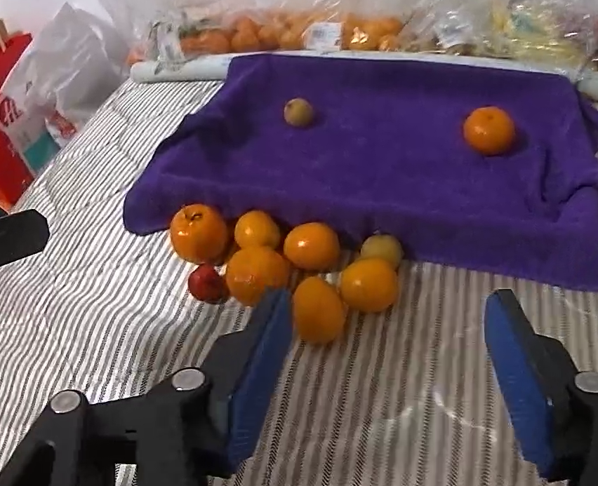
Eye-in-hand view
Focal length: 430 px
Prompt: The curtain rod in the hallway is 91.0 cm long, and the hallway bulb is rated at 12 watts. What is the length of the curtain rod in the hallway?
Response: 91.0 cm

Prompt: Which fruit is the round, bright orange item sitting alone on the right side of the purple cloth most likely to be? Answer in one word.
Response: Orange

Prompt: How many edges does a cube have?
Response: A cube has twelve edges.

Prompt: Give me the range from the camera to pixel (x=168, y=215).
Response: 348mm

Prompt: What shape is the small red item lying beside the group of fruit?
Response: It is roughly round, like a small ball.

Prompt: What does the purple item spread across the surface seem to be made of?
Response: It seems to be made of soft fabric, like a towel.

